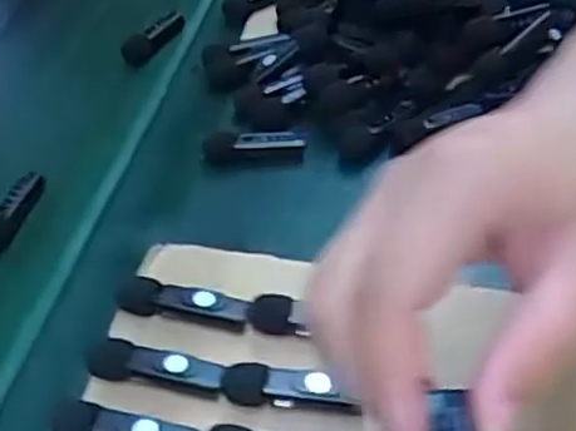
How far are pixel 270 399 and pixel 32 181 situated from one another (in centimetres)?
24.5

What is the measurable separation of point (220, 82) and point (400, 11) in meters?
0.136

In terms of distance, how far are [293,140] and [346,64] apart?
6.5 cm

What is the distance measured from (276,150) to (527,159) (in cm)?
30.5

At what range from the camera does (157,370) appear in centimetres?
36.0

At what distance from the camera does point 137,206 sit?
0.494m

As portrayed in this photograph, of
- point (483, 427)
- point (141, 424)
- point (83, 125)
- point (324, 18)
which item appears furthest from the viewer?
point (83, 125)

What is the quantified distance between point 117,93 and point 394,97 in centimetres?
24.9

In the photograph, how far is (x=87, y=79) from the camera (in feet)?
2.134

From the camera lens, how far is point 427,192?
0.205 meters

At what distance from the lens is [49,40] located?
0.650 m

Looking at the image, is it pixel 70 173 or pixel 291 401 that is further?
pixel 70 173

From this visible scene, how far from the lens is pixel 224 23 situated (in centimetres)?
62.2

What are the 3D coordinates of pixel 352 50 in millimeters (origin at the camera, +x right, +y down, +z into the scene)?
(44, -112, 536)

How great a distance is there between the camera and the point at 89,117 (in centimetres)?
64.5

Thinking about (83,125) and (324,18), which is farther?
(83,125)

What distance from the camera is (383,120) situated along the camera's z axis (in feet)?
1.685

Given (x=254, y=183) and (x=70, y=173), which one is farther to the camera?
(x=70, y=173)

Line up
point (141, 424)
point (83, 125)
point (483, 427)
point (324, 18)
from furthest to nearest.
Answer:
point (83, 125) > point (324, 18) > point (141, 424) > point (483, 427)

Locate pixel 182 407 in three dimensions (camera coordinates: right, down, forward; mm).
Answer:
(-48, 89, 366)

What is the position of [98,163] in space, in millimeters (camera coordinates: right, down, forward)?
(-147, -40, 619)

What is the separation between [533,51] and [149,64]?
307 millimetres

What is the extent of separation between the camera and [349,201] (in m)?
0.495
